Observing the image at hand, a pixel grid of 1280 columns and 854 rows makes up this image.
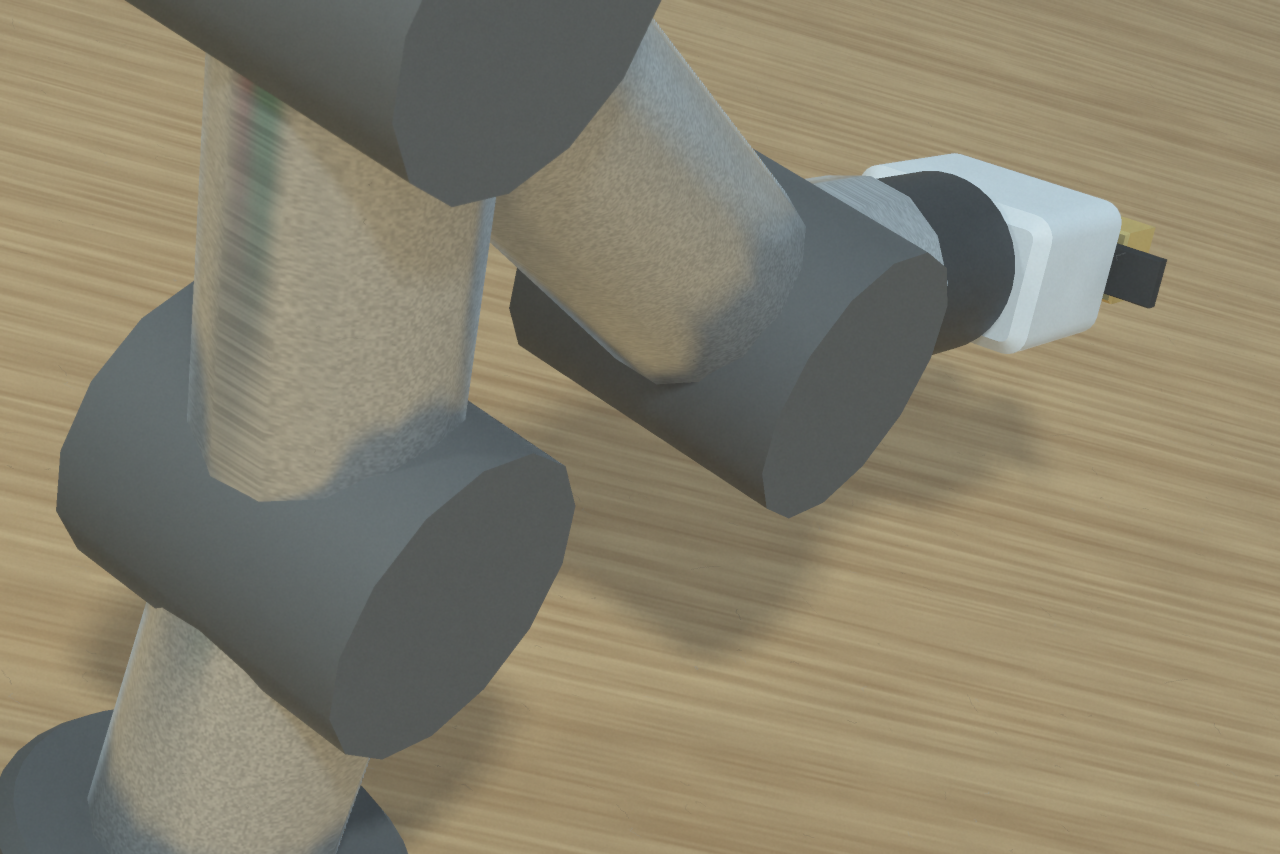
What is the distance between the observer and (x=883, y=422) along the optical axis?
73.8 cm

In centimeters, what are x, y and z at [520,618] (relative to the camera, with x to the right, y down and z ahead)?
(-2.7, 4.4, 63.1)

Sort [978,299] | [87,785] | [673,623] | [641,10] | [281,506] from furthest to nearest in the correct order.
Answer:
[673,623], [978,299], [87,785], [281,506], [641,10]

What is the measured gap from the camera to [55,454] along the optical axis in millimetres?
850

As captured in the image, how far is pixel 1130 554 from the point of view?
41.07 inches

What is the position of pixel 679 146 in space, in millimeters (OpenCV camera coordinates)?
(9, -61, 599)

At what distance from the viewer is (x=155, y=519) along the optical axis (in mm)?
592

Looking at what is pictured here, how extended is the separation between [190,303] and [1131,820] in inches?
15.71

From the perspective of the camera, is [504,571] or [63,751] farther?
[63,751]

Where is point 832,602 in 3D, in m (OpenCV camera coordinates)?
(0.065, 0.059, 0.933)

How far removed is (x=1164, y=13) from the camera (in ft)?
5.735

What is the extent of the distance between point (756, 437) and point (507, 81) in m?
0.200

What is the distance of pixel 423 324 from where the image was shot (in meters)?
0.554

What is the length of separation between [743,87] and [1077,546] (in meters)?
0.403

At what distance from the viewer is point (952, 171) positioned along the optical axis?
85.7cm

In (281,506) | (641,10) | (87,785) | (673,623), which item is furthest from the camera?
(673,623)

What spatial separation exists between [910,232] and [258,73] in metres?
0.291

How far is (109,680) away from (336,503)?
207mm

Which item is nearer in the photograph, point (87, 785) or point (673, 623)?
point (87, 785)

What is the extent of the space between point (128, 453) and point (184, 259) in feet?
1.335

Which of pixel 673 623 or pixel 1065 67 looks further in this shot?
pixel 1065 67

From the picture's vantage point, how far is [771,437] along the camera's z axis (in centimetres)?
68.2

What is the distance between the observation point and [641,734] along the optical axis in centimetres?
82.3
